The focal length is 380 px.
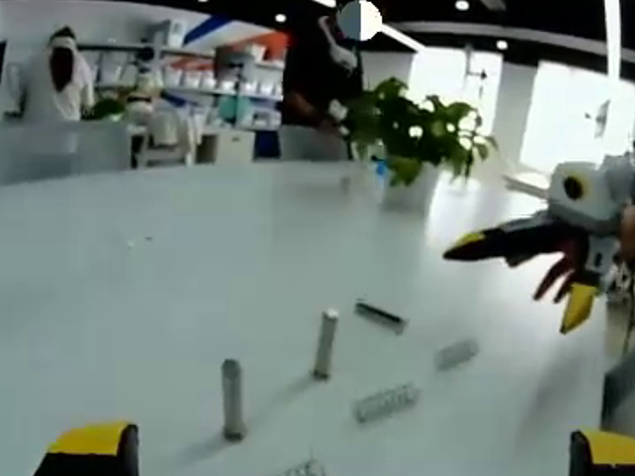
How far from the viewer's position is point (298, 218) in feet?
2.360

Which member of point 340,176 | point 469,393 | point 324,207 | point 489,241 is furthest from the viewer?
point 340,176

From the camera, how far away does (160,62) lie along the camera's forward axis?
4.226 metres

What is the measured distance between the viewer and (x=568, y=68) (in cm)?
369.7

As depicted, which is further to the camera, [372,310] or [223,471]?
[372,310]

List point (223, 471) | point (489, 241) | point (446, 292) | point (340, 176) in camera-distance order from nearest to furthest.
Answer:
point (223, 471), point (489, 241), point (446, 292), point (340, 176)

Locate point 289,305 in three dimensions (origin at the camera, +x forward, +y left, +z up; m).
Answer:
(0.392, 0.031, -0.071)

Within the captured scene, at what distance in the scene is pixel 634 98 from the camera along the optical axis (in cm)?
315.3

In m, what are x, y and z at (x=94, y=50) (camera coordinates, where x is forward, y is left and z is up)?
(3.688, 2.873, 2.365)

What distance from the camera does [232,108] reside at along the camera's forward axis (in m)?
4.117

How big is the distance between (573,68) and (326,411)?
5.271 m

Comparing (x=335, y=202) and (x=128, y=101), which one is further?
(x=128, y=101)

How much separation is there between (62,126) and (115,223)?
2.179ft

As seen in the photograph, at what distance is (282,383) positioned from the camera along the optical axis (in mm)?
271

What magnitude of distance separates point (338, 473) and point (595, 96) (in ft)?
16.929

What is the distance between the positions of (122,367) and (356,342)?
208mm

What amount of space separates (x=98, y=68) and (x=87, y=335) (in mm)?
4888

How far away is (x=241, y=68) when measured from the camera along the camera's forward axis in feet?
12.825

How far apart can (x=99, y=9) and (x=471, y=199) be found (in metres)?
4.970

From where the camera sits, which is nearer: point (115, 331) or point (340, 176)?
point (115, 331)

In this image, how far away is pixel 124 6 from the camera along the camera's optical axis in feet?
12.140

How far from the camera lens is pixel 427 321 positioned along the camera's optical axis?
0.389m

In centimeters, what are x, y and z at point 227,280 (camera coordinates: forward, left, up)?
(42.9, 10.6, -4.9)
